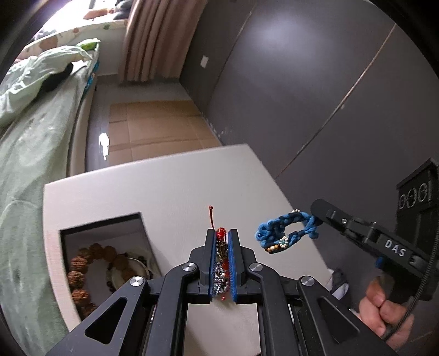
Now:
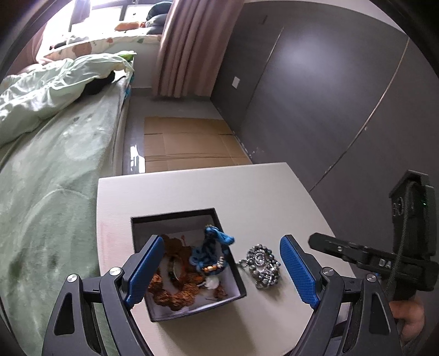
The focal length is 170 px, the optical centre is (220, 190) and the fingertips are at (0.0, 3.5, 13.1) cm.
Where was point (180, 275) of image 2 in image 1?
[120, 284]
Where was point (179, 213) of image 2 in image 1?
[106, 220]
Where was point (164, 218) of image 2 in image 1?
[94, 227]
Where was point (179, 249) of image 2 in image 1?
[114, 257]
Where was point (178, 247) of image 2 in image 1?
[113, 255]
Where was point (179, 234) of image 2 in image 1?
[115, 239]
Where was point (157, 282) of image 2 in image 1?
[83, 296]
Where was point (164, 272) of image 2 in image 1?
[103, 282]
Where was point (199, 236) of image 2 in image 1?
[138, 241]
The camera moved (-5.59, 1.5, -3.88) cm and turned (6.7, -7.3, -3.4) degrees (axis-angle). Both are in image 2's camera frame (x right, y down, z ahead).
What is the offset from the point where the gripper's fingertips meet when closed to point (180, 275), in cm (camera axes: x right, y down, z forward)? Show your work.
Same point in image 1: (120, 284)
Lens distortion: too large to triangulate
Estimated depth ≈ 17.9 cm
Right of the camera ≈ -4.7 cm
Down from the camera ≈ 10.1 cm
From the fingertips = (right, down, depth) − fingertips = (-4.7, 10.1, 17.9) − (0.0, 3.5, 13.1) = (-4.7, 6.6, 4.8) cm
Between the fingers? no
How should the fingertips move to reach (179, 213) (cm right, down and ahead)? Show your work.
Same point in image 1: (106, 220)
Lens distortion: too large to triangulate
Estimated depth ≈ 18.7 cm
Right of the camera ≈ -4.7 cm
Down from the camera ≈ 2.6 cm
From the fingertips = (right, down, depth) − fingertips = (-4.7, 2.6, 18.7) − (0.0, 3.5, 13.1) = (-4.7, -0.9, 5.6) cm
Between the fingers? no
